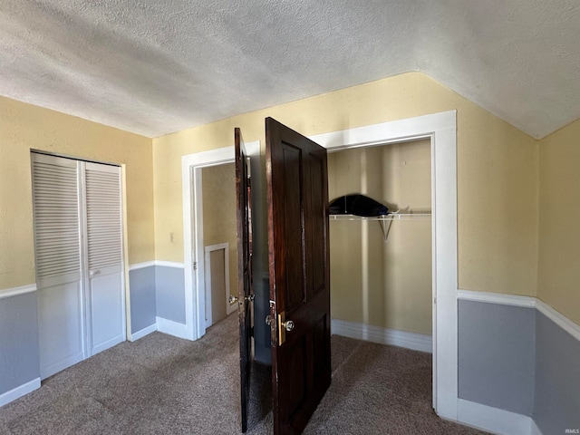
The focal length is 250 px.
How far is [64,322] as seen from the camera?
2.40 metres

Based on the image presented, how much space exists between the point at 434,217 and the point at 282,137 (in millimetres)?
1169

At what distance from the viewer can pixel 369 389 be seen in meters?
2.01

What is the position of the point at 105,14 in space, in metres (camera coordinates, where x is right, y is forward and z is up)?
(-0.87, 1.17, 0.96)

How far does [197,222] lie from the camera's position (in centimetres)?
286

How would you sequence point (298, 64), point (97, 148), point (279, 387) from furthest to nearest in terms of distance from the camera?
point (97, 148) → point (298, 64) → point (279, 387)

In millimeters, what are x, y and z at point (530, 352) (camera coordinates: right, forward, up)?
(1465, 1510, -820)

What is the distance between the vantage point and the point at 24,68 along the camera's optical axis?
1.60 meters

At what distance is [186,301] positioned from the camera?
2.86 metres

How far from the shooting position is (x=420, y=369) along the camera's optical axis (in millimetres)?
2260

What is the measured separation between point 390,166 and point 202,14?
2217mm

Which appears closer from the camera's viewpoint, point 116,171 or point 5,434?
point 5,434

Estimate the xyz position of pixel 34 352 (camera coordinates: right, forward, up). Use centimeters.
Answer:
(-216, 210, -114)

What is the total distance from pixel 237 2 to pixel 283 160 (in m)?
0.73

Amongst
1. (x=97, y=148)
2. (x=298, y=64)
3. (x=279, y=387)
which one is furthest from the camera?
(x=97, y=148)

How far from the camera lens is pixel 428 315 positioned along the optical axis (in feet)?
8.46

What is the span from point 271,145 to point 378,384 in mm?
2100

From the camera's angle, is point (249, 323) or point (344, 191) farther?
point (344, 191)

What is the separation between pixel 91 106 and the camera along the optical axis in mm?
2184

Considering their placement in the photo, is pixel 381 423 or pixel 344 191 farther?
pixel 344 191

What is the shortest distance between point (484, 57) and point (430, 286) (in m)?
2.11

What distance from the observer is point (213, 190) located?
3.29 metres

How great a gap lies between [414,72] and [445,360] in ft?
6.50
